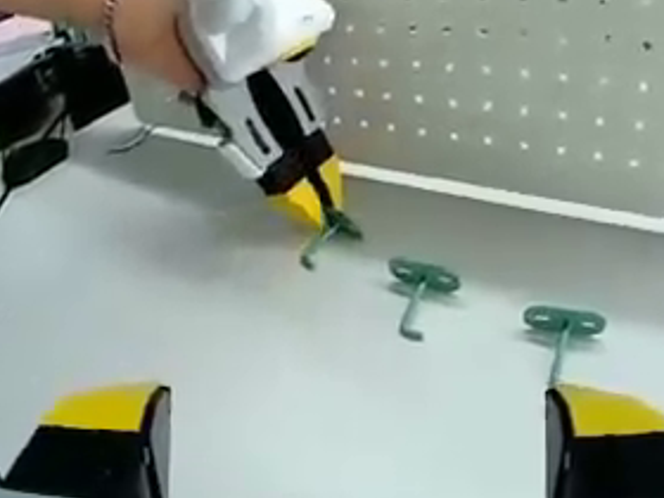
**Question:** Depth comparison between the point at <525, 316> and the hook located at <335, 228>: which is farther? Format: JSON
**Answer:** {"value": "hook located at <335, 228>"}

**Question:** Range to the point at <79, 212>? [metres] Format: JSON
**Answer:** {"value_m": 0.455}

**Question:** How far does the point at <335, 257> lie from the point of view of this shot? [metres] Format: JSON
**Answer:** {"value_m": 0.342}

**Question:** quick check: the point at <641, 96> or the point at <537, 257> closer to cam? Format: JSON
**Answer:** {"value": "point at <641, 96>"}

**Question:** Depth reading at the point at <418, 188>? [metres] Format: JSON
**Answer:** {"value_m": 0.391}

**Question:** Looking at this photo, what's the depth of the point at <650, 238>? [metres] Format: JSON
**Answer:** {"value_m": 0.289}

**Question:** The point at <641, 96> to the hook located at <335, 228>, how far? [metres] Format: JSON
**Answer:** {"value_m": 0.226}

